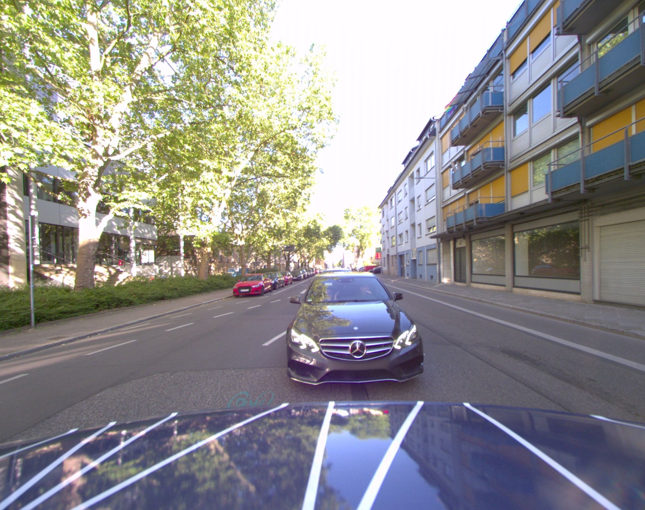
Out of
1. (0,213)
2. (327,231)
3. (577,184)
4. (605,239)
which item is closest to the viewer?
(577,184)

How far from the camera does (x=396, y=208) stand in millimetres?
36309

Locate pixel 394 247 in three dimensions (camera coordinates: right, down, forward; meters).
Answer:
(10.65, -1.07, 38.24)

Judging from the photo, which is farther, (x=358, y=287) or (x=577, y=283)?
(x=577, y=283)

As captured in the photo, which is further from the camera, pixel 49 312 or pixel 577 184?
pixel 49 312

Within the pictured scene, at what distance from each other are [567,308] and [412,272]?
21.2 meters

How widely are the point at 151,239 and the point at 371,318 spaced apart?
3500 cm

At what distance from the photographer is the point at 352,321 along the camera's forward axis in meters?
3.68

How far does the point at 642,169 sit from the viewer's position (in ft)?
19.8

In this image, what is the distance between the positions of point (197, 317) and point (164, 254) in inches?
1681

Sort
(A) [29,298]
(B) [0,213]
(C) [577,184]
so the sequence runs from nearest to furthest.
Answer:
(C) [577,184]
(A) [29,298]
(B) [0,213]

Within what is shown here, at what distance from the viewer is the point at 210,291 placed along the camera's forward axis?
18.4m

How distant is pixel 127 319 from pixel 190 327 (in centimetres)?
333

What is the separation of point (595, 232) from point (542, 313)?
329 cm

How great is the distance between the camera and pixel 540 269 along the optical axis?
16.2 meters

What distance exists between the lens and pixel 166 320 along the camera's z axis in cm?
992

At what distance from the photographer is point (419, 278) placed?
2655 cm

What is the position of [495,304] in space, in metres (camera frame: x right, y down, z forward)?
(7.05, 2.03, 10.26)

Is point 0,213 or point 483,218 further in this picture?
point 0,213

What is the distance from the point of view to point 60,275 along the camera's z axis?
52.7 feet

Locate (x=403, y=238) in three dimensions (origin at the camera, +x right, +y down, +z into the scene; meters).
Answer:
(10.33, -1.99, 32.86)

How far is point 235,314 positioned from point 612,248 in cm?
1302

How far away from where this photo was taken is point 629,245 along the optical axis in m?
7.44
